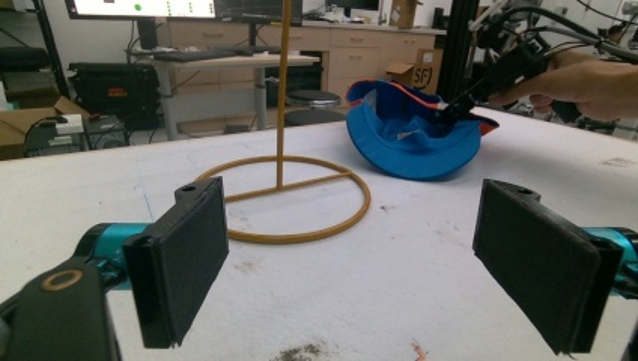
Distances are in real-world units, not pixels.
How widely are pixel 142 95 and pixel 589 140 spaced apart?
106.31 inches

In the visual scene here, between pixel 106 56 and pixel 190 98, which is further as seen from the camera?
pixel 106 56

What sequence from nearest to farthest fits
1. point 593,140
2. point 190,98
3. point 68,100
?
point 593,140
point 190,98
point 68,100

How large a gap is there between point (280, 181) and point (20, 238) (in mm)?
186

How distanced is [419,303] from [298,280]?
69 millimetres

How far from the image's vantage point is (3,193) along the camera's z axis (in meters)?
0.27

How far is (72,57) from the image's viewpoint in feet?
8.38

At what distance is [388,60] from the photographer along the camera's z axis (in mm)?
3225

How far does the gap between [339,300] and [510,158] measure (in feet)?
1.09

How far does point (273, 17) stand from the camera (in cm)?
186.3

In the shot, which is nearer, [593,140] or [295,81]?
[593,140]

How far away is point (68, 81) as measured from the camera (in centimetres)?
233.7

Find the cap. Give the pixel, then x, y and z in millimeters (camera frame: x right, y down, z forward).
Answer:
(407, 143), at (99, -42, 368)

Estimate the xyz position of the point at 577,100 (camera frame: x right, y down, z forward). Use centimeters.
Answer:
(26.8, -8.4, 33.7)

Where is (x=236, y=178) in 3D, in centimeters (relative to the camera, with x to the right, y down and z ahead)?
(-8.1, -0.2, 32.0)

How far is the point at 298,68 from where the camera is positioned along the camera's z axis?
2783 millimetres

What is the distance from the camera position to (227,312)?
0.17m

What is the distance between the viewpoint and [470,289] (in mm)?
192
